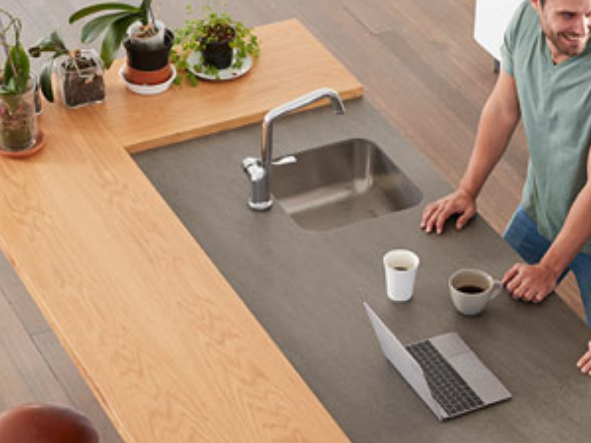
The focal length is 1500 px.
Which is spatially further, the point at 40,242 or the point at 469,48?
the point at 469,48

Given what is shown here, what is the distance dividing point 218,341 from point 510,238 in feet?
3.06

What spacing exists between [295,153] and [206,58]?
439 mm

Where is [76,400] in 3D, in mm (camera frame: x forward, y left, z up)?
(4467, 642, -526)

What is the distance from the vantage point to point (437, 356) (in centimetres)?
322

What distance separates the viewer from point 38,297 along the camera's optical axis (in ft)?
11.4

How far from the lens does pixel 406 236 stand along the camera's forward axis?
3627 millimetres

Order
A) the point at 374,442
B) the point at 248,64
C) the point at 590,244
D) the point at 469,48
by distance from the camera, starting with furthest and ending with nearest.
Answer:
the point at 469,48 → the point at 248,64 → the point at 590,244 → the point at 374,442

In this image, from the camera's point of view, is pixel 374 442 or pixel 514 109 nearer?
pixel 374 442

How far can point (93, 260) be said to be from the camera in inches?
140

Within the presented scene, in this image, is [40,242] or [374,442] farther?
[40,242]

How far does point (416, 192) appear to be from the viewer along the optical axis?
381 cm

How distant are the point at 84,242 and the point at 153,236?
16cm

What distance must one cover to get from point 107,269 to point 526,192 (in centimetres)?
106

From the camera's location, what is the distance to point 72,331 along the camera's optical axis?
3341mm

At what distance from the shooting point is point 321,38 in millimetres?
6251

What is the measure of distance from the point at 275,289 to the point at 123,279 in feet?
1.15

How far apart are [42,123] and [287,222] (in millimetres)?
780

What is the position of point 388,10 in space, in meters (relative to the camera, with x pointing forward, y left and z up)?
(6.47, -0.40, 0.91)

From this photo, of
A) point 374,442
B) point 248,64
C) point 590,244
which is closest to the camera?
point 374,442

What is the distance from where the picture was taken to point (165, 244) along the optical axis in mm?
3584

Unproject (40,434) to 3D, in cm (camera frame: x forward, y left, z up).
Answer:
(276, 46, -38)

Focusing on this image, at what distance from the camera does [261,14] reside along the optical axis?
6.40 meters
